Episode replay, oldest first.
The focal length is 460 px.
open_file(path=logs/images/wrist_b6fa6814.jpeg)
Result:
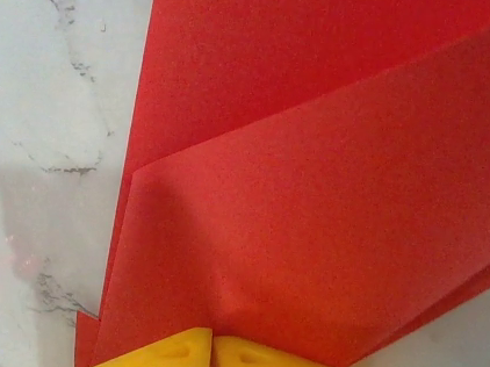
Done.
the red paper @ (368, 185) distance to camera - 0.066 m
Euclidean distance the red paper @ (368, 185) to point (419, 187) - 0.007 m
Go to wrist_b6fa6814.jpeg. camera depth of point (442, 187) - 0.062 m
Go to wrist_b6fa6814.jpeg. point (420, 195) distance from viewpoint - 0.063 m
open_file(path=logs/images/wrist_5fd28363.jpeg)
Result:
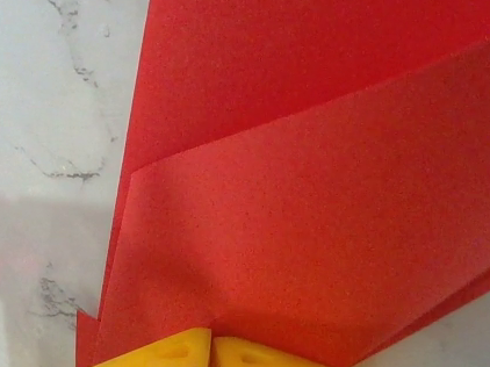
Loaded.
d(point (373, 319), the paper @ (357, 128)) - 0.029 m
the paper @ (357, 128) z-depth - 0.063 m
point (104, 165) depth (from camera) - 0.095 m
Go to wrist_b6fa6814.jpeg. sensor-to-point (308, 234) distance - 0.072 m
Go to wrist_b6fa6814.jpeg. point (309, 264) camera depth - 0.074 m
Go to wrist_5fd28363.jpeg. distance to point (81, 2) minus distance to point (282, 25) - 0.021 m
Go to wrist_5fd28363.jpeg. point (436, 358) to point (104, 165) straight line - 0.070 m
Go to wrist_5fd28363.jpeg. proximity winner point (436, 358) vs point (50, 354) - Point (436, 358)
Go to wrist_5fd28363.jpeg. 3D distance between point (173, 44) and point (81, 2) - 0.025 m
